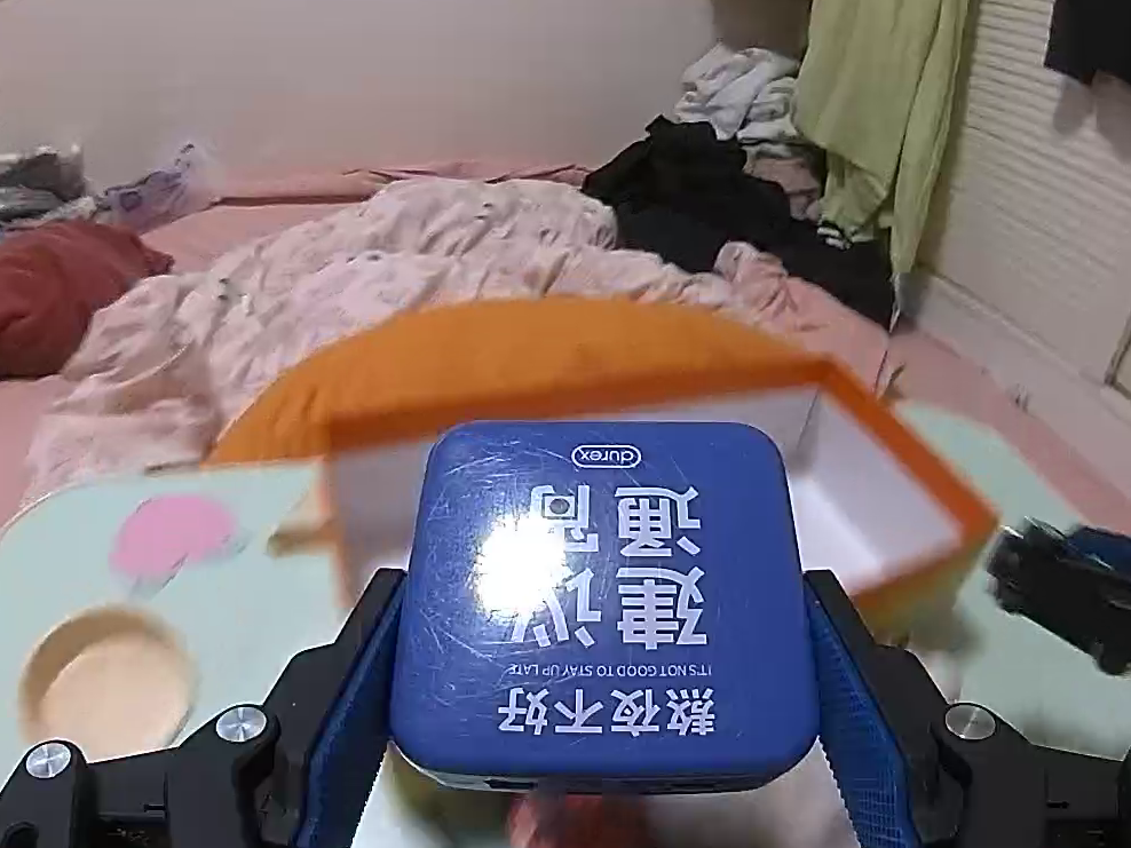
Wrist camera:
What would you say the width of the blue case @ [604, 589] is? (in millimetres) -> Close to 62 mm.
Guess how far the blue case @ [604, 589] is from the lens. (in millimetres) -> 106 mm.
